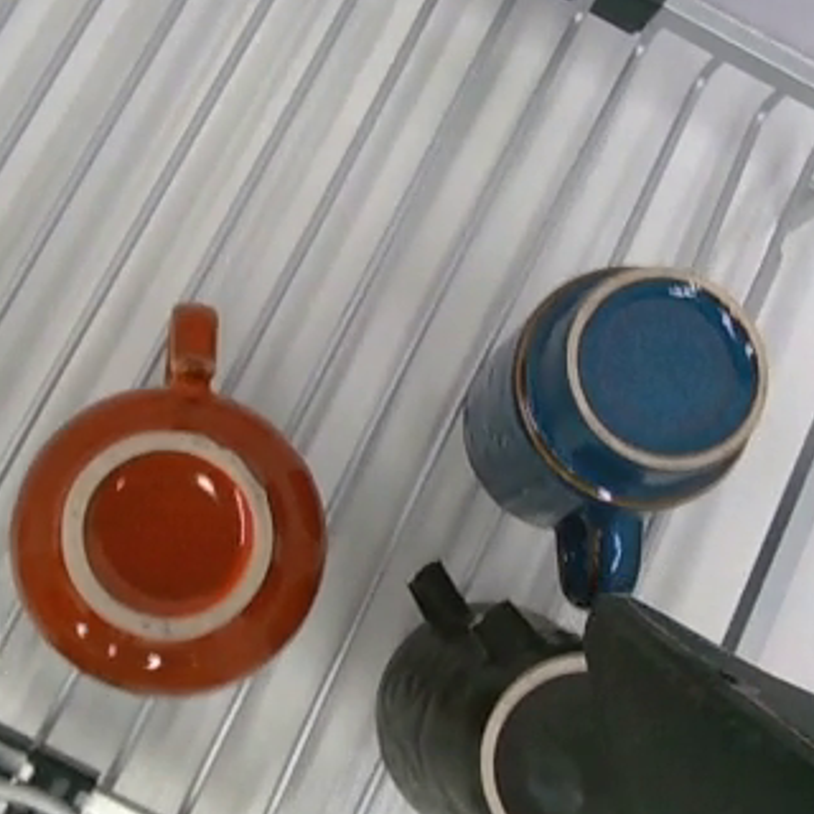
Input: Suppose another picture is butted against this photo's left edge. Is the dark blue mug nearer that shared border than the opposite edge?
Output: No.
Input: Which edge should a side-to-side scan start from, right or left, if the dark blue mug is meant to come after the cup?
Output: Left.
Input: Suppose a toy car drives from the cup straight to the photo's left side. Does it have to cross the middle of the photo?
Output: No.
